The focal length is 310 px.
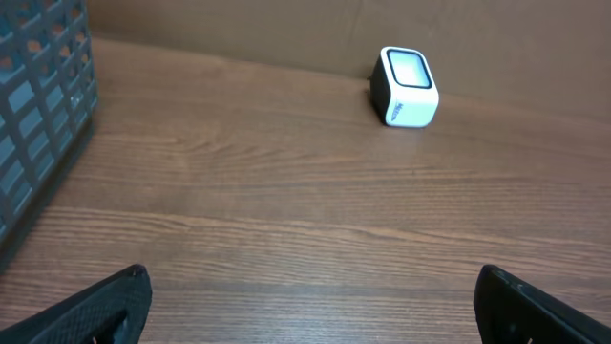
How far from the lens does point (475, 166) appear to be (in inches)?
19.13

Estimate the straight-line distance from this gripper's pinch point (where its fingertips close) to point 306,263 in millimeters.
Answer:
217

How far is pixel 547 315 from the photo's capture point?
2.54 inches

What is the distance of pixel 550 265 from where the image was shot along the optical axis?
1.202 feet

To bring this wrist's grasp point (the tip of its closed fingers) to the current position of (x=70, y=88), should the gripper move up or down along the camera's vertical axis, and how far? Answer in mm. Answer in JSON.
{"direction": "up", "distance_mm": 112}

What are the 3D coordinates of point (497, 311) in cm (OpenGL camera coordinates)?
(4.8, -3.5, -7.7)

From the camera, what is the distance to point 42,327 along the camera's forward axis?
0.061 meters

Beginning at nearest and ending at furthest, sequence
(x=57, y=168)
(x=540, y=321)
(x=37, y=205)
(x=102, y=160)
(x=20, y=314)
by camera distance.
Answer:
(x=540, y=321)
(x=20, y=314)
(x=37, y=205)
(x=57, y=168)
(x=102, y=160)

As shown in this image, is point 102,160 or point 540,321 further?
point 102,160

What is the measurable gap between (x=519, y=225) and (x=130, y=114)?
54.1 cm

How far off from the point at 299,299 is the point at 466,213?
0.255 m

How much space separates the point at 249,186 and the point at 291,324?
6.31 inches

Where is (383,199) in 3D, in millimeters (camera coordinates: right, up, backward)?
(97, -33, -392)

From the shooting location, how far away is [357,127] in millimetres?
498

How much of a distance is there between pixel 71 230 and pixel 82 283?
0.189ft

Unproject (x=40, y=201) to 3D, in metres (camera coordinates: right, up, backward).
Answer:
(-0.245, -0.026, -0.283)

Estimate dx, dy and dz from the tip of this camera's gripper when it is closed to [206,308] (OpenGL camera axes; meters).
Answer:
(-0.082, -0.079, -0.161)

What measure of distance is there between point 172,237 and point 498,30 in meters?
0.662

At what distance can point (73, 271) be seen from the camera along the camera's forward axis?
0.255 meters

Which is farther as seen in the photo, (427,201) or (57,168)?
(427,201)

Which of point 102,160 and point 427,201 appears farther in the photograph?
point 427,201

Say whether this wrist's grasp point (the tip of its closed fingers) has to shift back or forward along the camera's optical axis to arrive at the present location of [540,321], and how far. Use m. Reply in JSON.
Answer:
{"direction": "back", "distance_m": 0.030}

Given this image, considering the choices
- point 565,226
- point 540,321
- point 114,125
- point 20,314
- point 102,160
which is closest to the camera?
point 540,321

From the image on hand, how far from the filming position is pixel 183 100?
460 mm

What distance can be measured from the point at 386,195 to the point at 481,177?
0.179 meters

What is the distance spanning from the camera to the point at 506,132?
59.0 cm

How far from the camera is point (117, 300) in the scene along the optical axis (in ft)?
0.262
